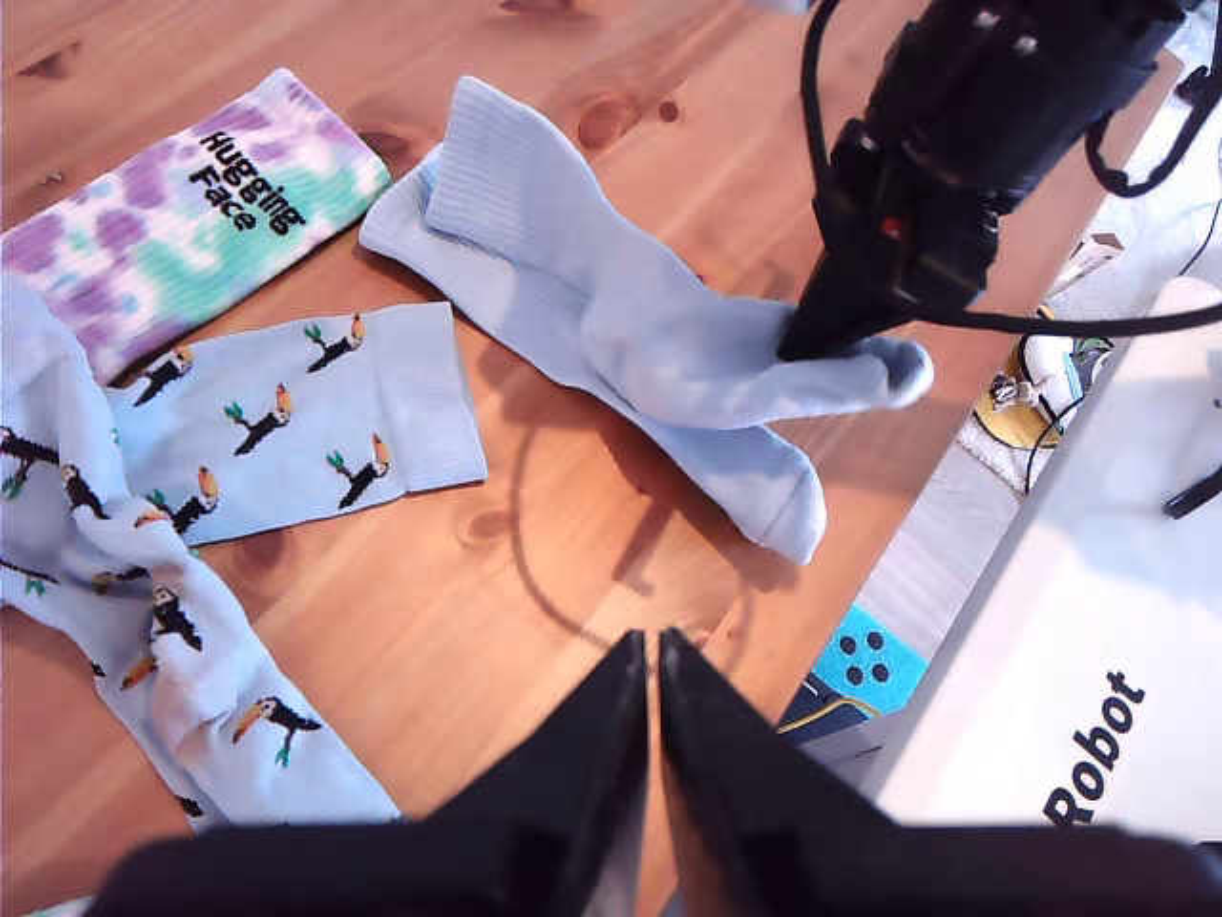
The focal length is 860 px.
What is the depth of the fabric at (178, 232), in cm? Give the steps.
True span ~ 13.7 cm
Edges: (51, 310), (348, 129)
Span in the image = sqrt((348 - 51)**2 + (310 - 129)**2) = 348 px
Depth = focal length * true span / span in the image = 860 * 13.7 / 348 = 33.9 cm
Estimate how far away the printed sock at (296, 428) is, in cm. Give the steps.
True span ~ 7.9 cm
Edges: (274, 327), (316, 517)
Span in the image = sqrt((316 - 274)**2 + (517 - 327)**2) = 195 px
Depth = focal length * true span / span in the image = 860 * 7.9 / 195 = 34.8 cm
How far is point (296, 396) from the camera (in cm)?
33.1
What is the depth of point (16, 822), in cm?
26.6
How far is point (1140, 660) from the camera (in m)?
0.385
